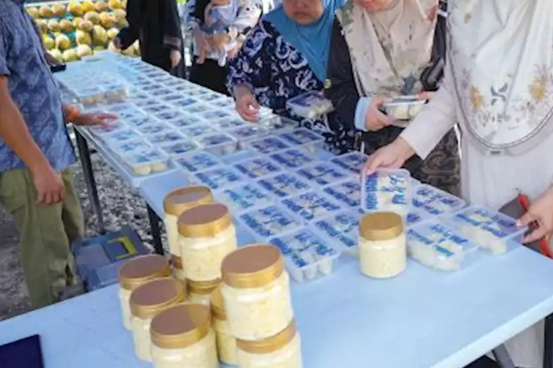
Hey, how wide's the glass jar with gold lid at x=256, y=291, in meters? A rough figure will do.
0.09 meters
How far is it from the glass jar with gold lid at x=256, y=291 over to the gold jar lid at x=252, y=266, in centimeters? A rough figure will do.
4 centimeters
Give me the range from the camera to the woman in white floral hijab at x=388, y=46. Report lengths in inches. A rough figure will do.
76 inches
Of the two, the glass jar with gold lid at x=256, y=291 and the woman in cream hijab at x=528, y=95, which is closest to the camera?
The glass jar with gold lid
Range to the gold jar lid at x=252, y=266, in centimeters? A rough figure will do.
105 centimeters
